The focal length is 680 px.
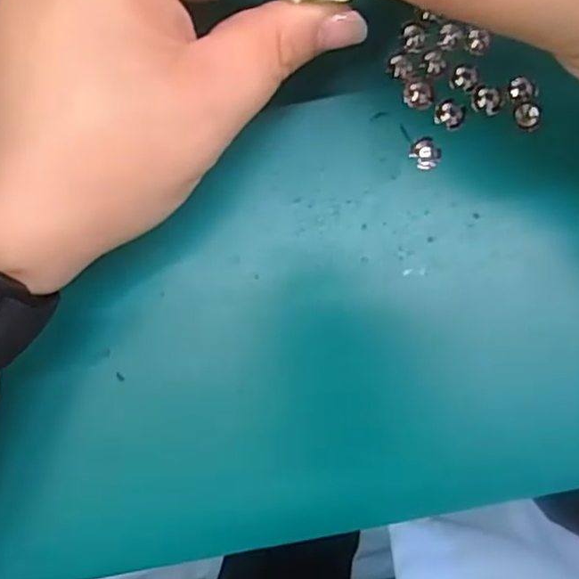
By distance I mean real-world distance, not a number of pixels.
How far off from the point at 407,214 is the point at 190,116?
0.309 feet

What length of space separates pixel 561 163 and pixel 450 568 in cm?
15.3

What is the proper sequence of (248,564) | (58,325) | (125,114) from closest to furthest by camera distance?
(125,114)
(58,325)
(248,564)

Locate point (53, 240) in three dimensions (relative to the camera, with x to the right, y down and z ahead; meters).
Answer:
(-0.056, -0.012, 0.163)

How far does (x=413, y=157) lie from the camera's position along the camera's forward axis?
231mm

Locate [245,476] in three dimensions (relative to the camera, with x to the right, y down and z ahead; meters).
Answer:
(-0.016, 0.066, 0.242)

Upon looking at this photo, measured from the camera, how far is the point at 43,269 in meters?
0.17

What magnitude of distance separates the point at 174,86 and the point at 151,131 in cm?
1.1

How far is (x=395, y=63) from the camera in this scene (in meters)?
0.23

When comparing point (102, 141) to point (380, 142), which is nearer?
point (102, 141)

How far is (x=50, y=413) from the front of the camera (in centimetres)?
22.4

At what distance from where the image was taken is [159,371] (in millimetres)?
231

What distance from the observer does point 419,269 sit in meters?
0.23

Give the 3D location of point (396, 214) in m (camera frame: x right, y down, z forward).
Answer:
(0.036, -0.025, 0.231)

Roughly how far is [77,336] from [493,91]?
160 mm

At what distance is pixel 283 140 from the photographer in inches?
9.02

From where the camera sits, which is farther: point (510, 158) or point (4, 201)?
point (510, 158)

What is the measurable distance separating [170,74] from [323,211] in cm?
8.5

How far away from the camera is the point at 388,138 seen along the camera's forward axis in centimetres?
23.1

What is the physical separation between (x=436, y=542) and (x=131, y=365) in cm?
13.9

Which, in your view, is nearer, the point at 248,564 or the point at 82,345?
the point at 82,345

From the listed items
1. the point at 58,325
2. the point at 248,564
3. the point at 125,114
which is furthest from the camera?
the point at 248,564

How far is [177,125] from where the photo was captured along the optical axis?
6.39 inches
